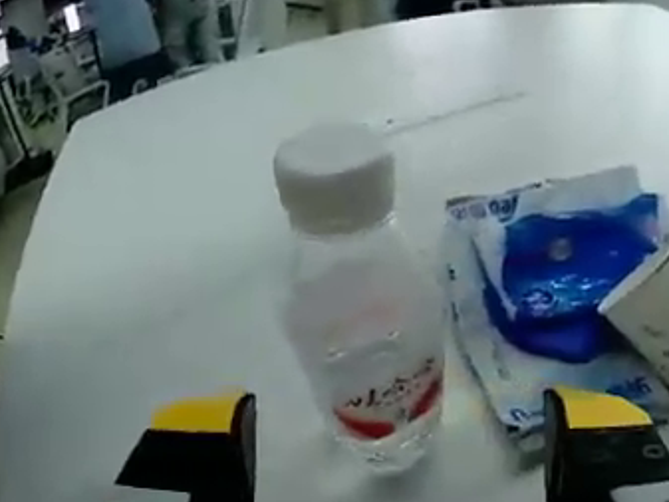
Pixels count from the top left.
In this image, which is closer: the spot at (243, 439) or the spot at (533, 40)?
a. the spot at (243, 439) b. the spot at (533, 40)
a
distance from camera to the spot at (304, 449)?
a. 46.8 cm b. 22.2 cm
b
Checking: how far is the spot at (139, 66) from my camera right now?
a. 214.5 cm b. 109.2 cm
a
